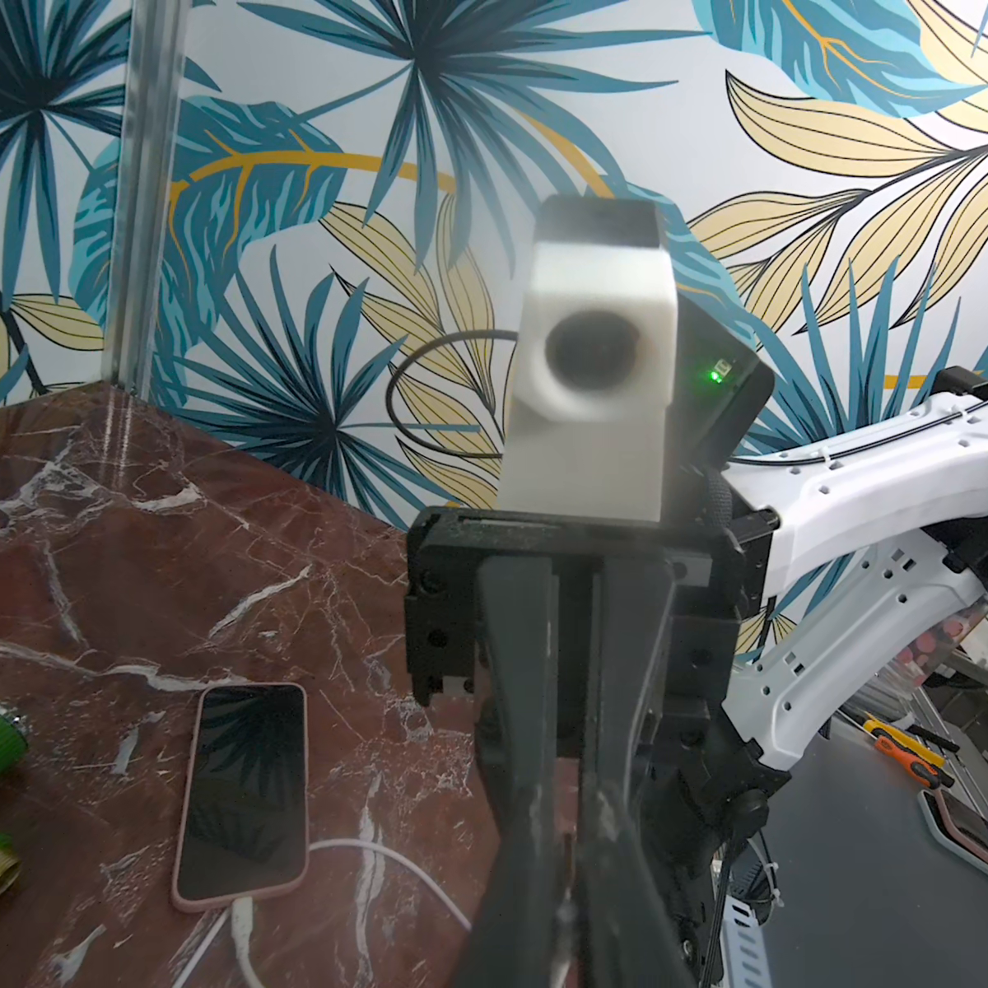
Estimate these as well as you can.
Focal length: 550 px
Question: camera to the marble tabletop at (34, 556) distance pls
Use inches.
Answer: About 17.9 in

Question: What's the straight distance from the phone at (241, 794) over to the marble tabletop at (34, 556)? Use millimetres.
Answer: About 270 mm

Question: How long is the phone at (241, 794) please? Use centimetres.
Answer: About 14.5 cm

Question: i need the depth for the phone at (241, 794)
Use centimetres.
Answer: About 38.0 cm

